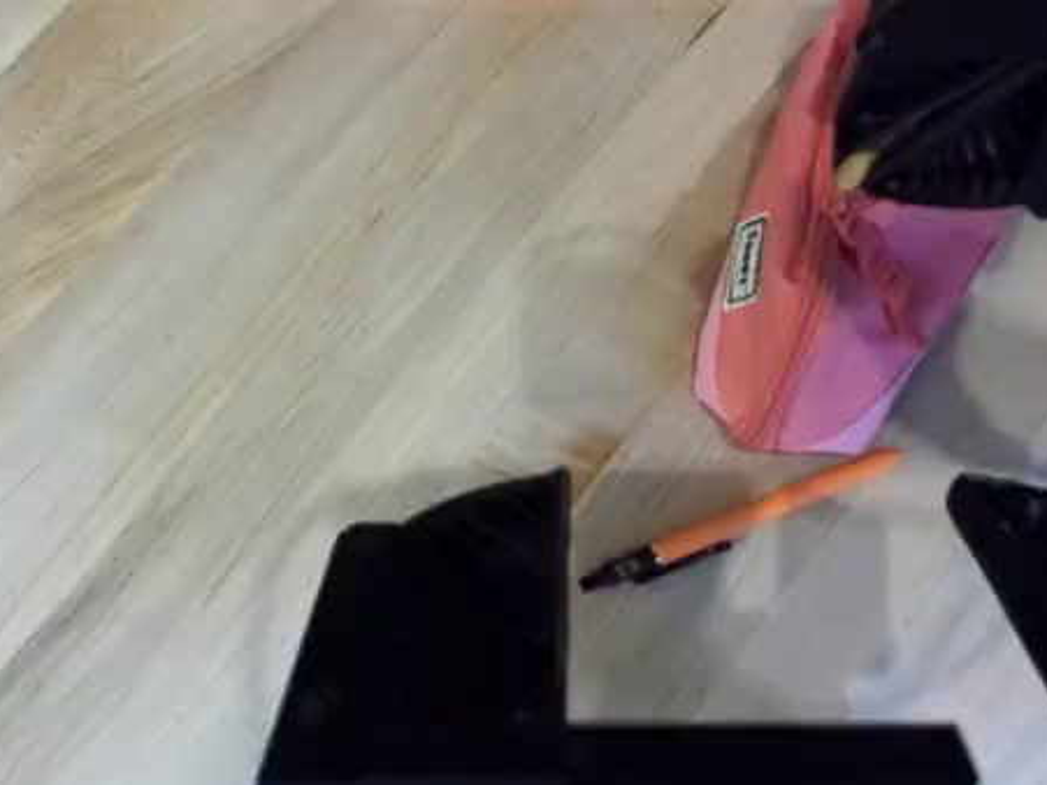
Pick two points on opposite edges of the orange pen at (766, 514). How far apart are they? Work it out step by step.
Actual size ≈ 14.4 cm
Endpoints: (584, 589), (900, 459)
Apparent size = √((900 - 584)² + (589 - 459)²) = 342 px
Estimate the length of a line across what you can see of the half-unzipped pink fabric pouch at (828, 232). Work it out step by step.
Actual size ≈ 9.5 cm
Endpoints: (746, 200), (966, 288)
Apparent size = √((966 - 746)² + (288 - 200)²) = 237 px
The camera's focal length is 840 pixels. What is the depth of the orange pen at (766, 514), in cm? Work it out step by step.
Depth = focal length × actual size / apparent size = 840 × 14.4 / 342 = 35.4 cm
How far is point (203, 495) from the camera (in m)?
0.351
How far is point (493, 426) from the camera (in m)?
0.359
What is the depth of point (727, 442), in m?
0.361
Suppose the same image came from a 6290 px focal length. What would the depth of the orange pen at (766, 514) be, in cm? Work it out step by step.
Depth = focal length × actual size / apparent size = 6290 × 14.4 / 342 = 264.8 cm
